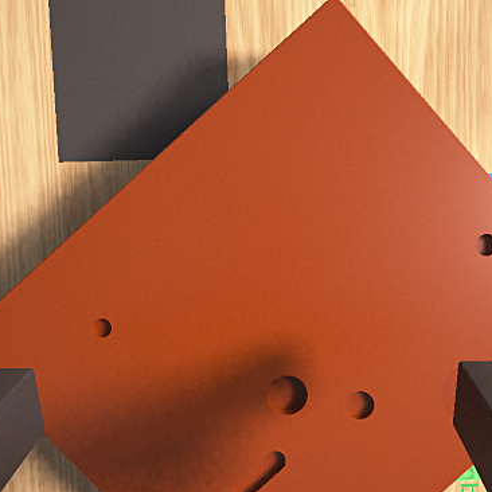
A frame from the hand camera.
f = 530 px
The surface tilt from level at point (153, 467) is 0 deg.
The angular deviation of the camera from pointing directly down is 3 deg.
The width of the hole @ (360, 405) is 1 cm.
